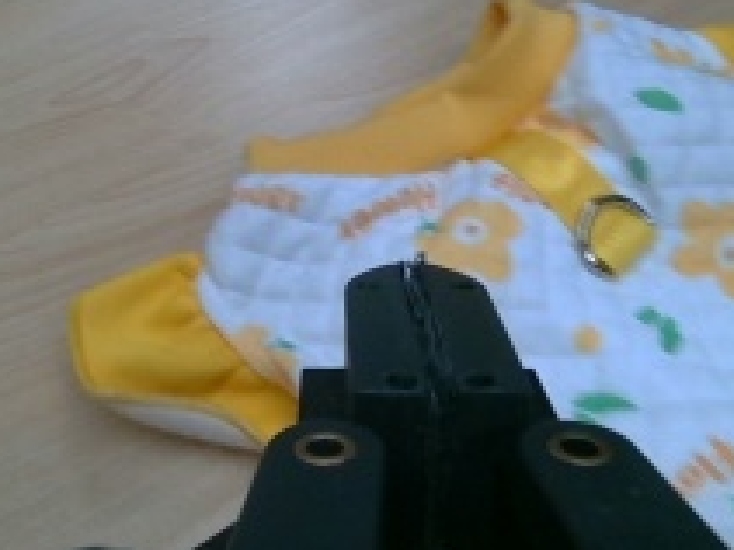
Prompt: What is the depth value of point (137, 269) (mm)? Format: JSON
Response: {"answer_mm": 207}

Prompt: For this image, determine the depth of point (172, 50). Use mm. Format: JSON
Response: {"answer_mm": 263}

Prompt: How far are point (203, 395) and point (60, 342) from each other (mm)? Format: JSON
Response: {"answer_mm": 45}

